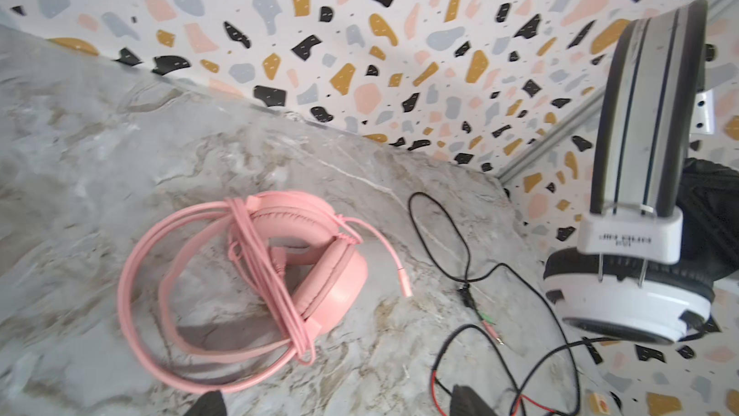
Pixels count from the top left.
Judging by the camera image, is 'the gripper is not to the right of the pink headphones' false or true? False
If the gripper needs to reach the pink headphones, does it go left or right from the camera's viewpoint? Left
